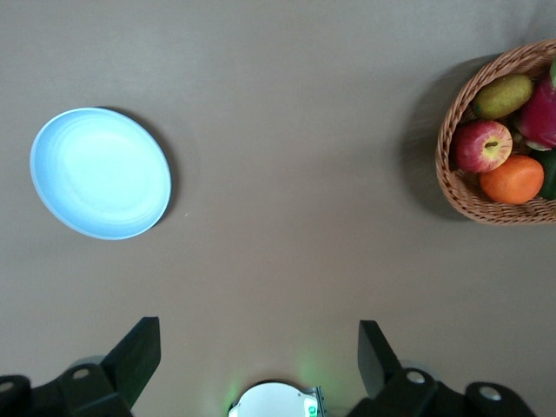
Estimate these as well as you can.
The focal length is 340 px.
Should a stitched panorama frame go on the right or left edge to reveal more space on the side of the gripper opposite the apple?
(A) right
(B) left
B
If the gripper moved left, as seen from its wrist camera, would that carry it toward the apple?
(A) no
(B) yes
A
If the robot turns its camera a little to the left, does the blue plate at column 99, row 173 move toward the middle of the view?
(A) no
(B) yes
B
